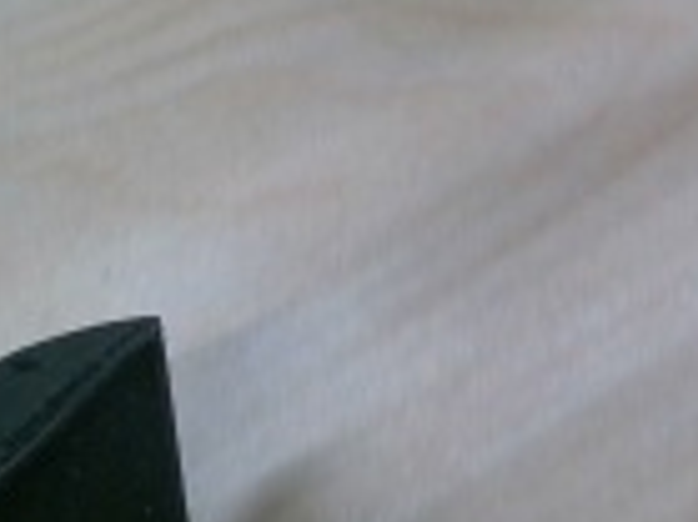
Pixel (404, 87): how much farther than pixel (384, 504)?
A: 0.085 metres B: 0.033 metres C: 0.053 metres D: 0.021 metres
D
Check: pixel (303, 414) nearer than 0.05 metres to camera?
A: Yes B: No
B
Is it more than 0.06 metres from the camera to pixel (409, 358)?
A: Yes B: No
A
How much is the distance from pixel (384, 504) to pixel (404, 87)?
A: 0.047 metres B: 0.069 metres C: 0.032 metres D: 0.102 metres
A
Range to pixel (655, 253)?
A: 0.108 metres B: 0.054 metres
A
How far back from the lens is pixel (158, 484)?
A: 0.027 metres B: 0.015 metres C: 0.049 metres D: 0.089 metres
D
